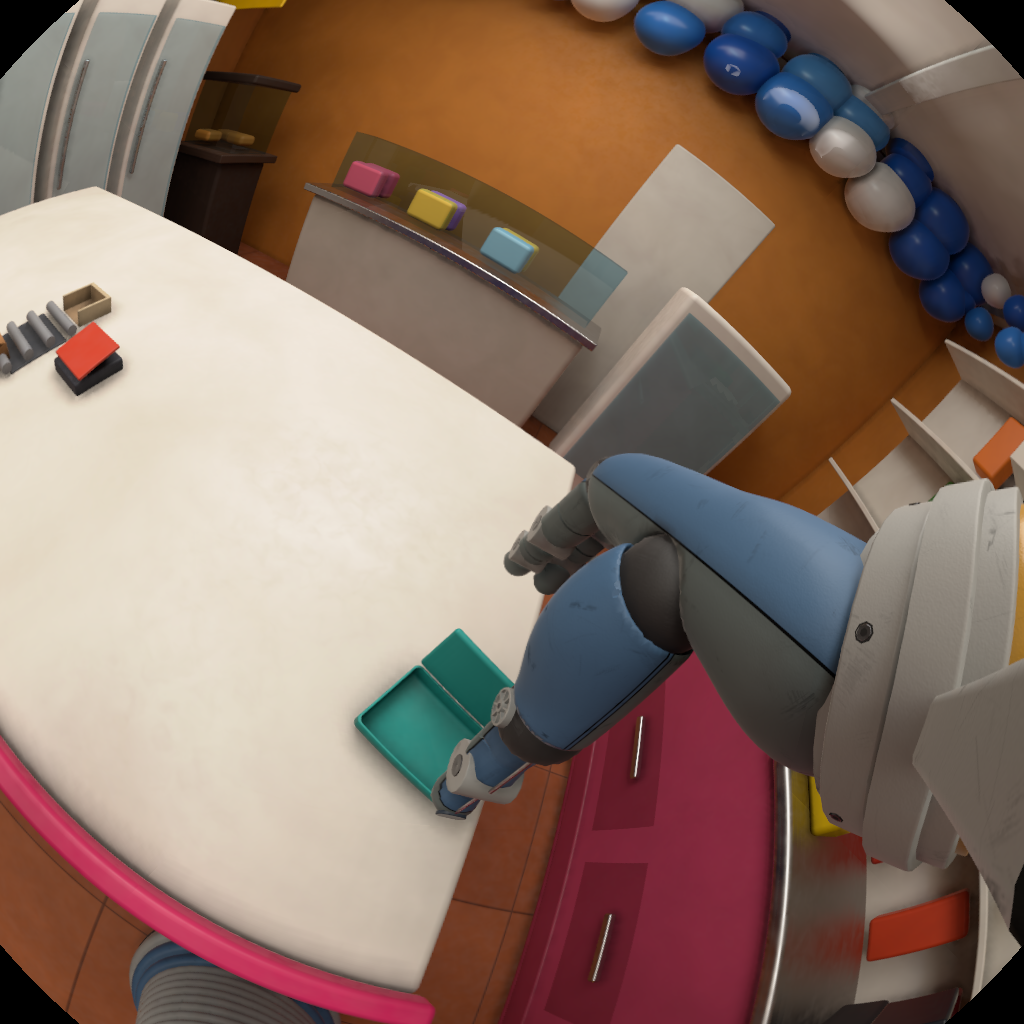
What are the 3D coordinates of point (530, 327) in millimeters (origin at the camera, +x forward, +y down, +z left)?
(2027, -997, -100)

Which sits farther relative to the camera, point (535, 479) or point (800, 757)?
point (535, 479)

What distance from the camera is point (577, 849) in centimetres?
103.7

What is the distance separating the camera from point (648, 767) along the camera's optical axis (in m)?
1.073

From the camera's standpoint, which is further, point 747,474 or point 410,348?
point 747,474

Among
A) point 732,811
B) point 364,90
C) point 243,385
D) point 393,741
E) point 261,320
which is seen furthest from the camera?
point 364,90

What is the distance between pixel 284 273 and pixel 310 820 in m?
3.578

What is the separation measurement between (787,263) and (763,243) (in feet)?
0.677

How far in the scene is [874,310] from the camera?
172.4 centimetres

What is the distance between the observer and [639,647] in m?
0.107

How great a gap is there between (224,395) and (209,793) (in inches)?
21.70

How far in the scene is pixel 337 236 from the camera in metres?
1.884

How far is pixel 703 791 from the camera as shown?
2.741ft

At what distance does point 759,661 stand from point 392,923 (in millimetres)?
440

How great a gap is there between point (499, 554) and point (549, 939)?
1332 millimetres

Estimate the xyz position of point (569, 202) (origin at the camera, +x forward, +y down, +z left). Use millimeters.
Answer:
(1993, -1934, -359)

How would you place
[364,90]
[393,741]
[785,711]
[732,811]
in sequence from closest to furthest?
[785,711], [393,741], [732,811], [364,90]

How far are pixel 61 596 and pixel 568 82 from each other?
3096 millimetres

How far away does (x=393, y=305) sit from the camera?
2.113 metres

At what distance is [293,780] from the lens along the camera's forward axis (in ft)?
0.954

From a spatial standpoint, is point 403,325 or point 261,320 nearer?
point 261,320

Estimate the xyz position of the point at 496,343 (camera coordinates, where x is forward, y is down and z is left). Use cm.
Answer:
(213.0, -94.4, 8.7)

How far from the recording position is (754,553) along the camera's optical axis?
81 millimetres
